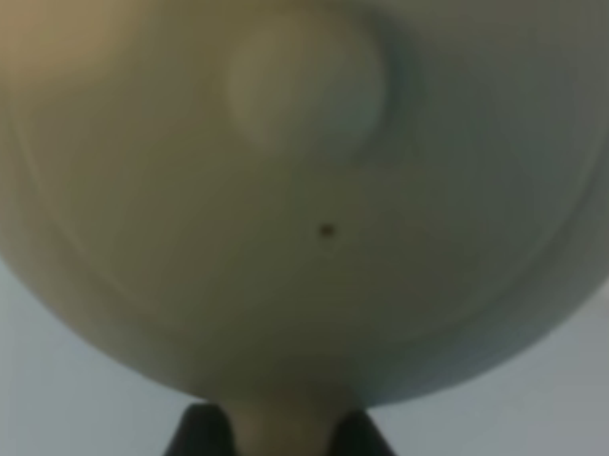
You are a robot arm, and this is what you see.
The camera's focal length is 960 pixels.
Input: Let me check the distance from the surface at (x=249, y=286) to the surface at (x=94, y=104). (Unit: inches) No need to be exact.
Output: 1 inch.
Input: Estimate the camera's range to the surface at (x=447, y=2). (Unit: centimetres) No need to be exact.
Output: 10 centimetres.
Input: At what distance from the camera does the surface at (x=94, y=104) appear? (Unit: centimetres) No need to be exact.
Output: 11 centimetres.
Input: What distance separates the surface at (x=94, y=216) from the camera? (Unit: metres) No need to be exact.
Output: 0.11 metres.
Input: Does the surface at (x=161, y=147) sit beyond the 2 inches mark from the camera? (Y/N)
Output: Y.
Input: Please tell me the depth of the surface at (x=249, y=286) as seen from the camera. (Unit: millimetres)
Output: 112 millimetres.
